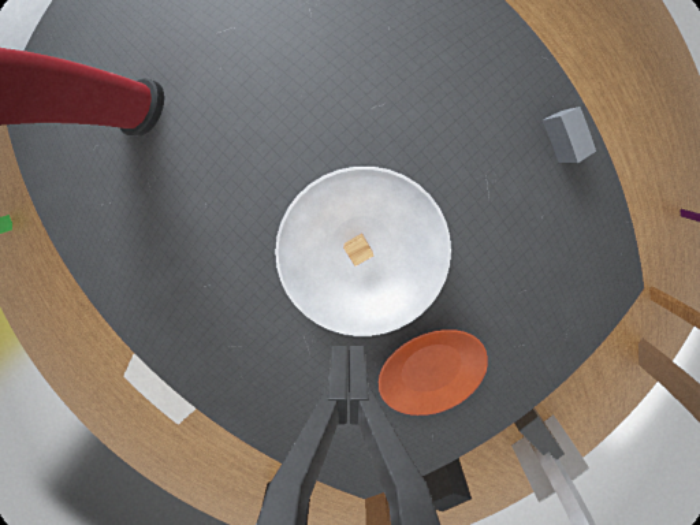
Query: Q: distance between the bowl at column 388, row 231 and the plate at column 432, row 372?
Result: ~23.9 cm
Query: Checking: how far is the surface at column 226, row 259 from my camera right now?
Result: ~34.1 cm
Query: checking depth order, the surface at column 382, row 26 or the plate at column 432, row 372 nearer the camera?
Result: the surface at column 382, row 26
